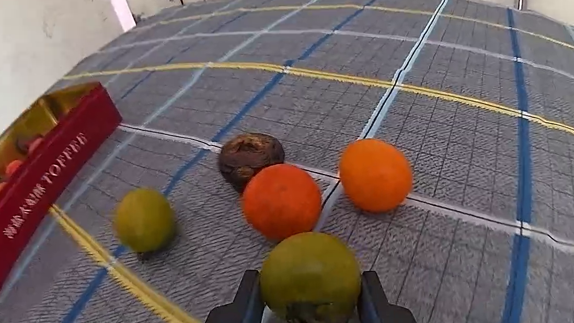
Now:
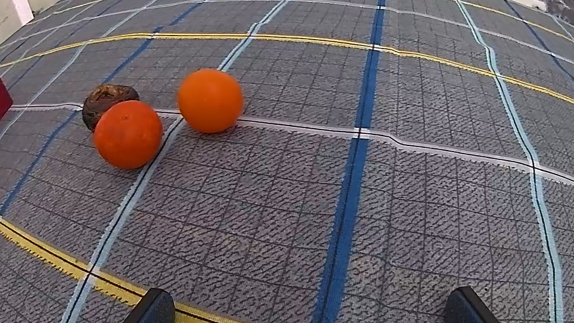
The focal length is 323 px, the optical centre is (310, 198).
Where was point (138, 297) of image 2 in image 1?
out of view
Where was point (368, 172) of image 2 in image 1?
[530, 277]
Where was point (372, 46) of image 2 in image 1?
[521, 113]
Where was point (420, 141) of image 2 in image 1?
[572, 239]
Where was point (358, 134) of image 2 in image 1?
[520, 229]
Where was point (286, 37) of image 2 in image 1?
[434, 92]
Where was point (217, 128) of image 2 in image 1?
[383, 209]
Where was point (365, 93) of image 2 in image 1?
[523, 176]
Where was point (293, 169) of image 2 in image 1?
[461, 266]
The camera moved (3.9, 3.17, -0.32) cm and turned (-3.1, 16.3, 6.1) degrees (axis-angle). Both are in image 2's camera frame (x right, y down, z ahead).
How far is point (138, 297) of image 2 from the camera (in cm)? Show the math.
Same point in image 1: out of view, so can't triangulate
Depth ≈ 11.1 cm
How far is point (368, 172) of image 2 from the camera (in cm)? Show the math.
Same point in image 1: (530, 277)
Lens distortion: too large to triangulate
Depth ≈ 14.9 cm
